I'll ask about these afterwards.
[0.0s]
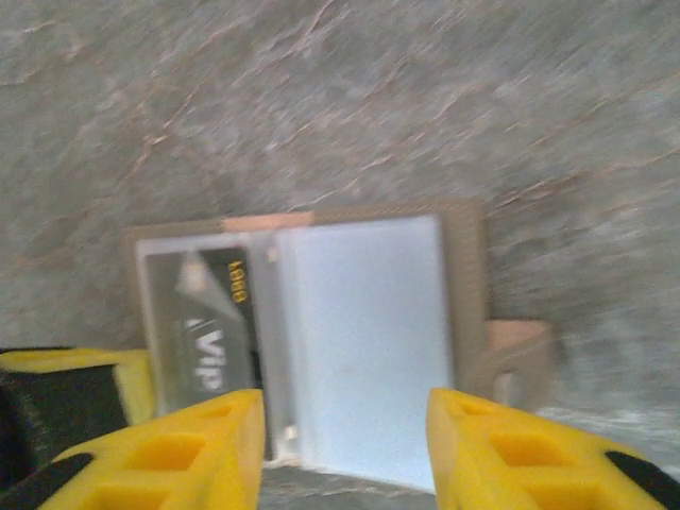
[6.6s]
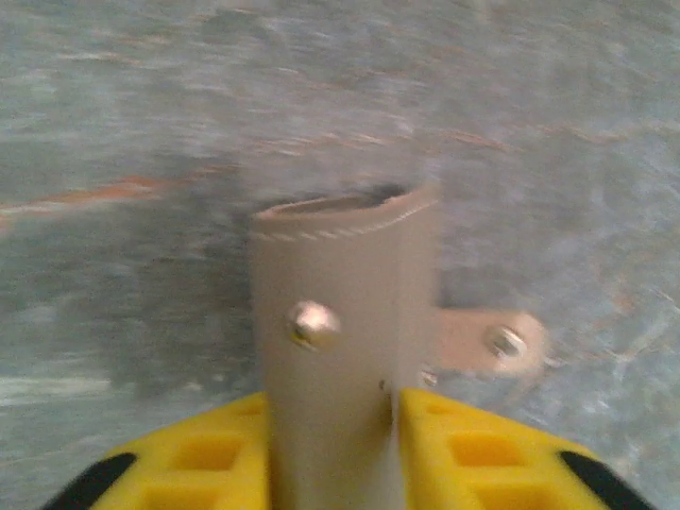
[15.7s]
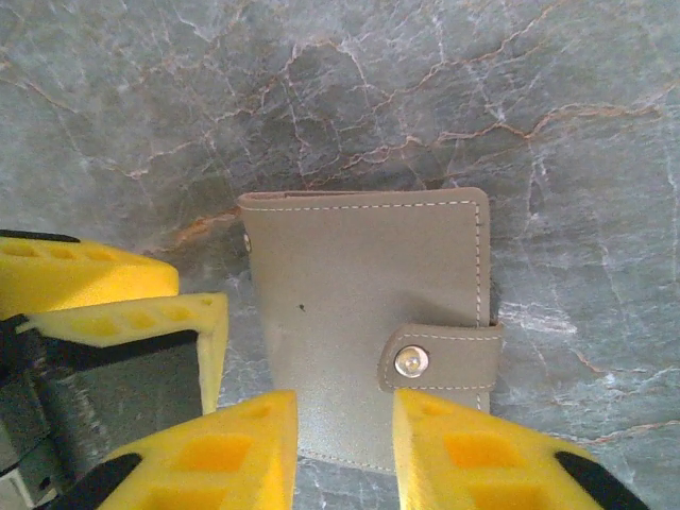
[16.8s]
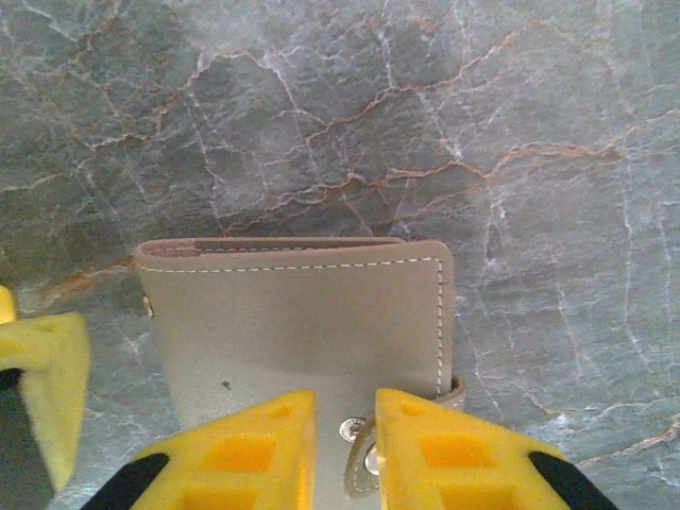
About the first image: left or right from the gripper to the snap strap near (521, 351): right
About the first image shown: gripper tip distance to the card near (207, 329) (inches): 4
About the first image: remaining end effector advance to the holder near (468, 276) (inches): 2
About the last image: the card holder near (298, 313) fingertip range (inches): 1
